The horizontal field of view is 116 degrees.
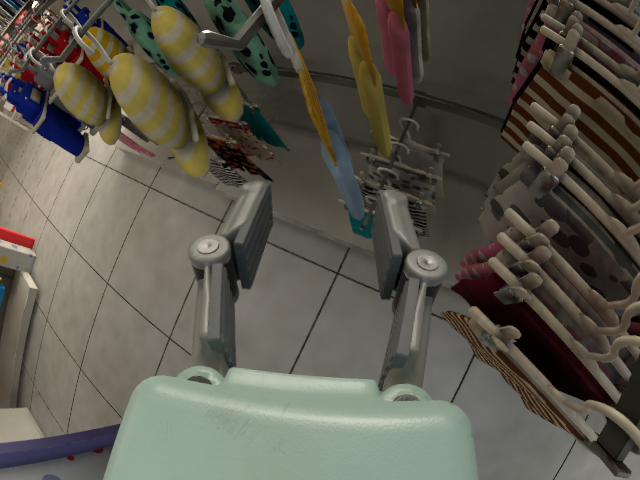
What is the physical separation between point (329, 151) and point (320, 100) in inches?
2.43

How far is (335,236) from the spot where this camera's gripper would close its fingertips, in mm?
936

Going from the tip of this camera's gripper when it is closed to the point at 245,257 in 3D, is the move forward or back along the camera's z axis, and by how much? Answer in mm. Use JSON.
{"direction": "back", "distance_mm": 26}

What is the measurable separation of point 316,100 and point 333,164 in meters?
0.048

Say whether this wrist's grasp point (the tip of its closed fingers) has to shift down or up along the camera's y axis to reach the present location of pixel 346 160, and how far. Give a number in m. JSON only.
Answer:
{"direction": "up", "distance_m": 0.053}

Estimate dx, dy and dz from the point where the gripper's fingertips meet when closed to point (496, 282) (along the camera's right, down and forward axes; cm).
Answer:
(12.5, 3.7, 6.3)

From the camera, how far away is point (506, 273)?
17.9 cm

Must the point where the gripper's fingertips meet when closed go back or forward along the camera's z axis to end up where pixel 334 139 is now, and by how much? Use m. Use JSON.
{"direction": "forward", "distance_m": 0.082}

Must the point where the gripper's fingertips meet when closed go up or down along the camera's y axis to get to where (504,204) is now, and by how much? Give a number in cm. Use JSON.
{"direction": "up", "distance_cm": 2.7}

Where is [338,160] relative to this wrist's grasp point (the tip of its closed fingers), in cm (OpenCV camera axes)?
(1.3, -5.0, 8.4)

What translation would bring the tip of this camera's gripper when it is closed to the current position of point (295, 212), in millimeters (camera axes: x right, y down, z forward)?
(-89, -92, 996)

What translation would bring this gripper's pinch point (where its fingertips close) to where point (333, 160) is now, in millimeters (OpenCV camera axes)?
(8, -47, 71)

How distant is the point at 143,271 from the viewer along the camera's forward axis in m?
1.387

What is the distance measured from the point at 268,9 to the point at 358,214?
0.698 feet

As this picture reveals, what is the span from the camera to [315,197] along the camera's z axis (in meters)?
1.127

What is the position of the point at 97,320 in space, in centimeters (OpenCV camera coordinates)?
(-123.4, 44.6, 140.8)

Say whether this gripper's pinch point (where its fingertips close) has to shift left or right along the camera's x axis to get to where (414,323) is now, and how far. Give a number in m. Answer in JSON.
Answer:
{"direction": "right", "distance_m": 0.026}

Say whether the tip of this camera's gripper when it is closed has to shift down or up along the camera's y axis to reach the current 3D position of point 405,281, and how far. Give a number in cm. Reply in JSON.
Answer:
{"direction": "down", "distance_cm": 2.1}

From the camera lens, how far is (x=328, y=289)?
113.0cm

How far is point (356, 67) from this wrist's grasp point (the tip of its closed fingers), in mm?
199
